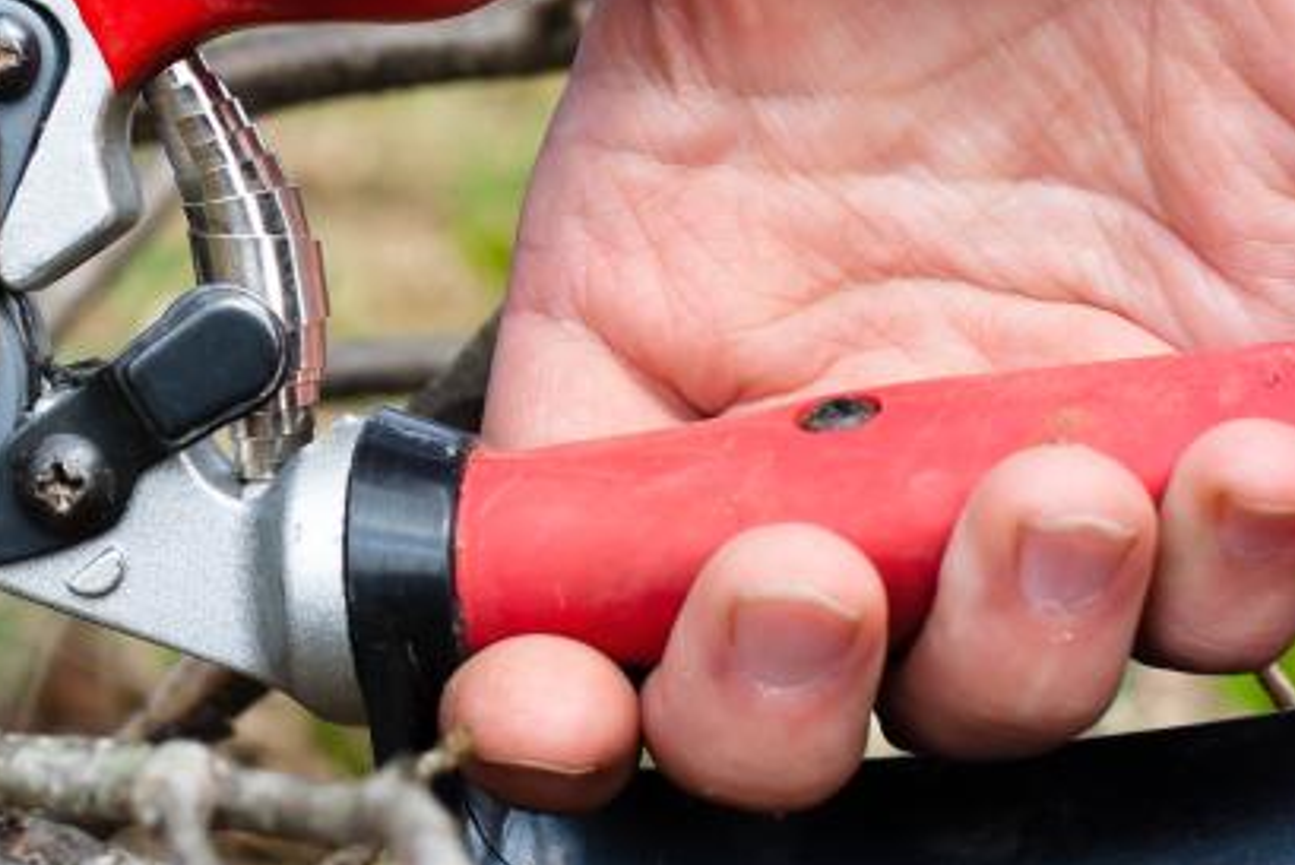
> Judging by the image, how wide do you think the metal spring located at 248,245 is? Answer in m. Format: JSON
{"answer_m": 0.01}
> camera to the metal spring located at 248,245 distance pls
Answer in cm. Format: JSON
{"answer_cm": 35}
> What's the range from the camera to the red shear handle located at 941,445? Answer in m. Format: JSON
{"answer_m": 0.34}
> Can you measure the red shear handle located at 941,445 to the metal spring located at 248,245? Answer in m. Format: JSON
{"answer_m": 0.06}
